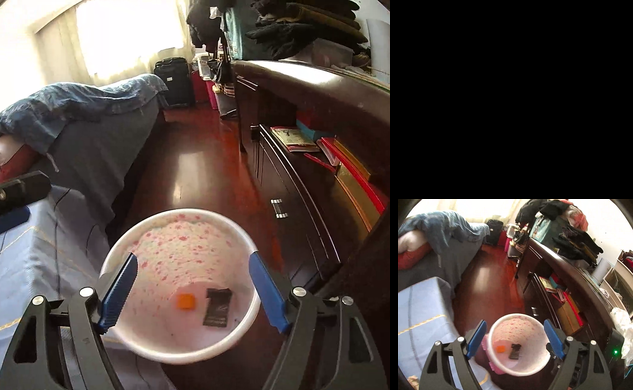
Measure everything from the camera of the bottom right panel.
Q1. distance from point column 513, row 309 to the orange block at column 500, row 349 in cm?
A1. approximately 52.9 cm

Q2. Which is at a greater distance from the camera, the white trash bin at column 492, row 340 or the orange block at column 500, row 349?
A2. the orange block

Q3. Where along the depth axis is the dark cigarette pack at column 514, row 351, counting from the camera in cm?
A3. approximately 42.2 cm

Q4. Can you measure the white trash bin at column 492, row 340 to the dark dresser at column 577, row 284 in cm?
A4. approximately 43.1 cm

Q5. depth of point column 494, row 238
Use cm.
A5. approximately 198.6 cm

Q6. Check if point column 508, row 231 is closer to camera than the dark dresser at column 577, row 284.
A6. no

